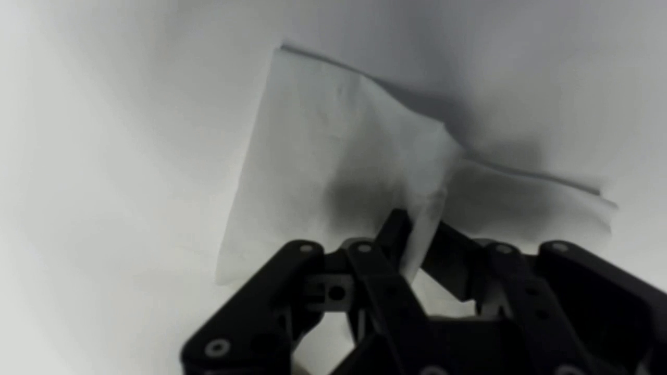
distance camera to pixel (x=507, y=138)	0.153 m
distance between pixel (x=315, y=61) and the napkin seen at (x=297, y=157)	0.038 m
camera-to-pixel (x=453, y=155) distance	0.149 m
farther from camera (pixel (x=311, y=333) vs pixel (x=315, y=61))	pixel (x=315, y=61)
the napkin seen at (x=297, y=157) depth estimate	0.158 m
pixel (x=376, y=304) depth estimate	0.093 m
